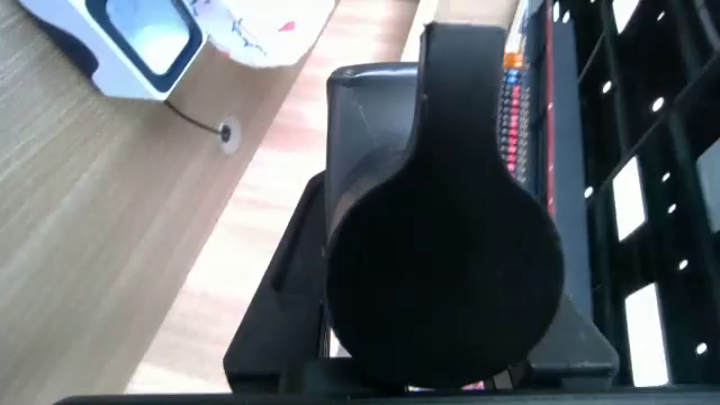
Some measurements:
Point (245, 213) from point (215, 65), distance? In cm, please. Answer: ~21.2 centimeters
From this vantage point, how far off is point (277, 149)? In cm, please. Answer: ~62.7 centimeters
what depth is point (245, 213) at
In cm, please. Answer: ~56.0 centimeters
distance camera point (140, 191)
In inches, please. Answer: ~15.7 inches
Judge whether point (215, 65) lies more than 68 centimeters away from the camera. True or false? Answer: False
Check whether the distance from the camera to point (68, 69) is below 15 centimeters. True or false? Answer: False
